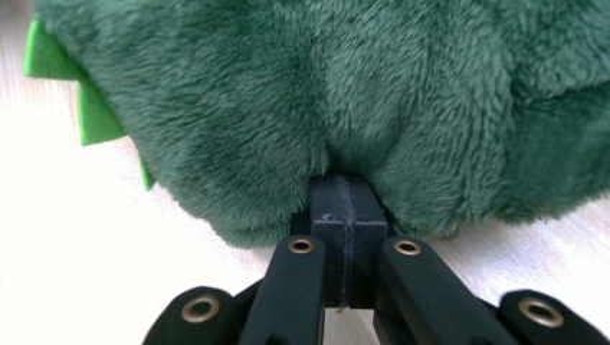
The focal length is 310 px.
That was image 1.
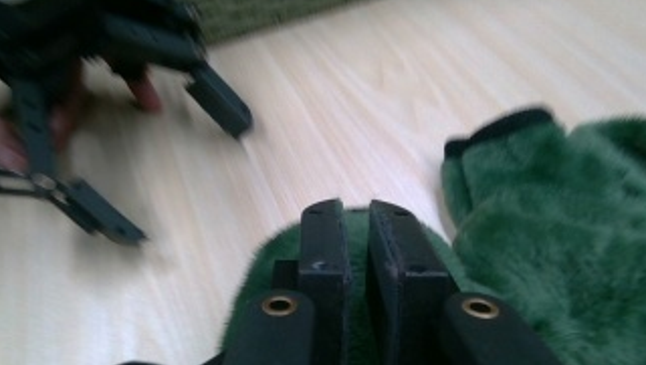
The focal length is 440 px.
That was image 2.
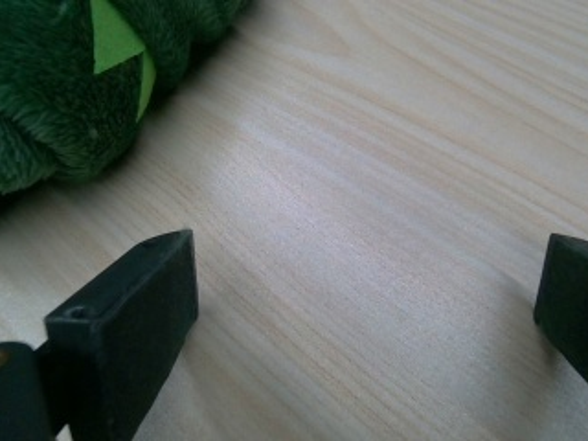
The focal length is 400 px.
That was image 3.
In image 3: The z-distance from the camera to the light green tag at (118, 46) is 109 millimetres.
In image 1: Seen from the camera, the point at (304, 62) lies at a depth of 86 millimetres.
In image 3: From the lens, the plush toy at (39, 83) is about 95 millimetres away.
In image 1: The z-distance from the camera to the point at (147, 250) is 120 millimetres.
